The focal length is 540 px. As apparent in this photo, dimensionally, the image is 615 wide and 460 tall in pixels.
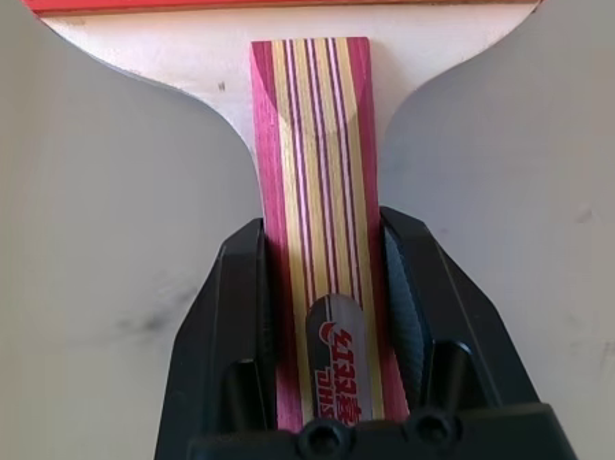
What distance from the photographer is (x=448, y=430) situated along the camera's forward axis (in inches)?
2.61

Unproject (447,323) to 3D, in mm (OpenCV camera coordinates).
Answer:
(23, 15, 88)

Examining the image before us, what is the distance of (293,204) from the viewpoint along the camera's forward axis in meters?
0.113

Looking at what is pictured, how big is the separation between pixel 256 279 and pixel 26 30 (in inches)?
3.95

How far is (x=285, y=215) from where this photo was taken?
0.114m

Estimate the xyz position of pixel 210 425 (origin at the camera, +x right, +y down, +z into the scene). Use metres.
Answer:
(-0.013, 0.025, 0.072)

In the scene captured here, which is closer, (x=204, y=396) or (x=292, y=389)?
(x=204, y=396)

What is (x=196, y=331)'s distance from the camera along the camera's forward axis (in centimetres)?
8.8

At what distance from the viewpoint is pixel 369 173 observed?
115 millimetres

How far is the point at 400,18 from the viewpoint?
0.380 feet

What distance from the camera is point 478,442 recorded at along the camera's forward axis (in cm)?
6.5

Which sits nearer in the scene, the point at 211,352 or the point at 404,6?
the point at 211,352

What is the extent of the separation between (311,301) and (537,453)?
0.058 meters

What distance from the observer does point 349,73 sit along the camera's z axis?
11.2 cm

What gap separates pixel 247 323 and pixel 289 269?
0.087ft

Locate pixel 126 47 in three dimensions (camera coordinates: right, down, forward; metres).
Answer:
(-0.038, -0.039, 0.113)

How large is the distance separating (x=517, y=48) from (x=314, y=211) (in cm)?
9.6

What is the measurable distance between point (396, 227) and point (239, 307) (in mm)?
39

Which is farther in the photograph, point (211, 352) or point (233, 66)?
point (233, 66)

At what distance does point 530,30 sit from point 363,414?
0.415 feet

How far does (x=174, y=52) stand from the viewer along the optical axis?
115 mm
